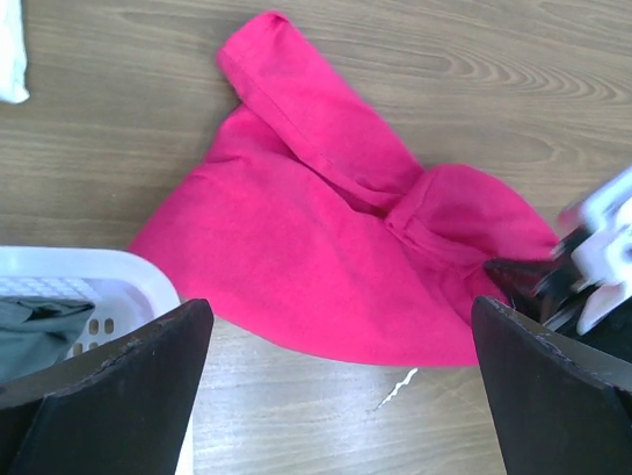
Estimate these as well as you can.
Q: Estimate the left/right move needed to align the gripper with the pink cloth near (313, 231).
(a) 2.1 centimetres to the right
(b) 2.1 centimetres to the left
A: (b) 2.1 centimetres to the left
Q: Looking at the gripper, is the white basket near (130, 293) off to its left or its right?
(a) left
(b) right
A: (a) left
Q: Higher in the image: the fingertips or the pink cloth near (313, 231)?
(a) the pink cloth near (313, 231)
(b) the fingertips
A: (a) the pink cloth near (313, 231)
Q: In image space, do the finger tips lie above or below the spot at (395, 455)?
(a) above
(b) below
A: (a) above
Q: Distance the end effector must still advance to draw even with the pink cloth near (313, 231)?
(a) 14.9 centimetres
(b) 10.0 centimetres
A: (a) 14.9 centimetres
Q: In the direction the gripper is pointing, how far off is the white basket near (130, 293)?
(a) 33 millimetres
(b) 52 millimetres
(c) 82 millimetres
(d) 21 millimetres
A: (b) 52 millimetres
